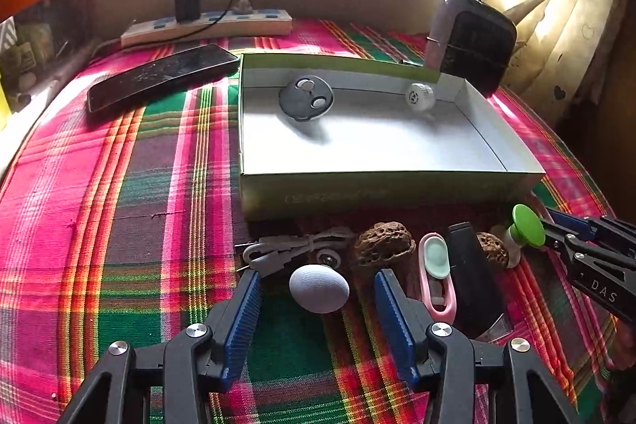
If you stuck a marker halfway between the dark phone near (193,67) and the grey egg-shaped ball, which side of the marker would the dark phone be on, left or right? Return JSON. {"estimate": "left"}
If each object's y is its pixel distance from the top edge of the image, which is farther from zero, the power strip or the grey egg-shaped ball? Return JSON. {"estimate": "the grey egg-shaped ball"}
If this scene were split into depth-ordered layers for compositing, would the layer for the grey egg-shaped ball sit below the layer for the power strip? Return JSON. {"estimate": "no"}
To crop the dark phone out of this picture while leaving the grey egg-shaped ball in, which edge, right or left, should the crop come from? Return JSON. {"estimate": "left"}
If the camera were focused on the dark phone, would switching to the grey egg-shaped ball mean focusing nearer? Return JSON. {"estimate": "yes"}
